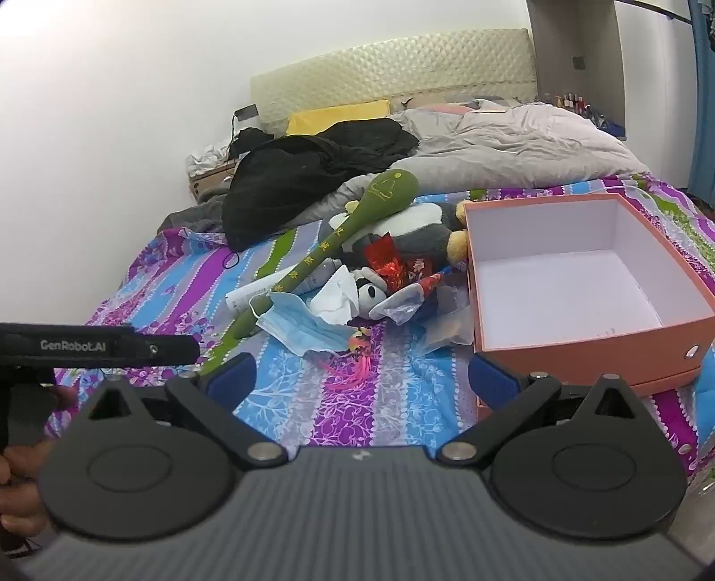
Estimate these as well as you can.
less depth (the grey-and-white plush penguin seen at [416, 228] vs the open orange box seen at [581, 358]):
The open orange box.
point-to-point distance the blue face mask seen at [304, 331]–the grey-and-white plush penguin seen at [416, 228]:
25.4 centimeters.
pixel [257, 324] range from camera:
53.7 centimeters.
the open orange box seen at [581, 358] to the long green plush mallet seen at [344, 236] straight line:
43.9 centimeters.
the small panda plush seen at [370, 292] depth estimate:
50.9 centimeters.
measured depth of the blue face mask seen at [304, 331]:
53.3 centimeters.
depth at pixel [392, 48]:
165.7 centimeters.
